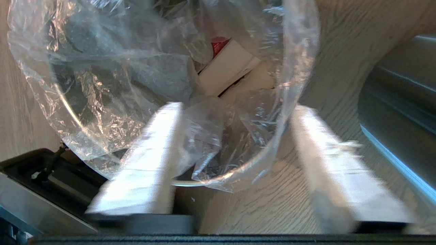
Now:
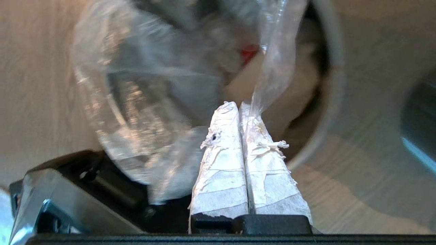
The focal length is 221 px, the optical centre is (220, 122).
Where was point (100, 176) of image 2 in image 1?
[54, 176]
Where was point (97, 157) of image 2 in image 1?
[52, 156]
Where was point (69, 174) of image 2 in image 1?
[16, 175]
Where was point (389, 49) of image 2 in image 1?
[344, 37]
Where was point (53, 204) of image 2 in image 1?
[3, 209]
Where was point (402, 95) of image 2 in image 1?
[357, 82]
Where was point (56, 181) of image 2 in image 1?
[3, 183]
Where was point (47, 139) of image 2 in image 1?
[7, 141]
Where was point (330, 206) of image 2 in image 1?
[297, 195]
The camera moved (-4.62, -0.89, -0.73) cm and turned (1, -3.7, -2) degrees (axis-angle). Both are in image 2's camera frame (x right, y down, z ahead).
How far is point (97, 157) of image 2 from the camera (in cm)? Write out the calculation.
In image 1: (52, 156)
Lens distortion: small
With the camera's turn undone = (52, 156) rotated by (-1, 3.7, 2) degrees = (72, 153)
Disparity in x = 72 - 97 = -25 px
Pixels from centre = 72 - 220 = -148 px
Depth = (focal length * move right - pixels from centre * move ahead) / disparity = (221 * (-4.62) - (-148) * (-0.73)) / (-25) = (-1021.02 - 108.04) / (-25) = -1129.06 / (-25) = 45.2 cm
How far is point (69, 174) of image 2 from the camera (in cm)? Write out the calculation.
In image 1: (16, 175)
Lens distortion: small
With the camera's turn undone = (16, 175) rotated by (-1, 3.7, 2) degrees = (39, 170)
Disparity in x = 39 - 69 = -30 px
Pixels from centre = 39 - 220 = -181 px
Depth = (focal length * move right - pixels from centre * move ahead) / disparity = (221 * (-4.62) - (-181) * (-0.73)) / (-30) = (-1021.02 - 132.13) / (-30) = -1153.15 / (-30) = 38.4 cm
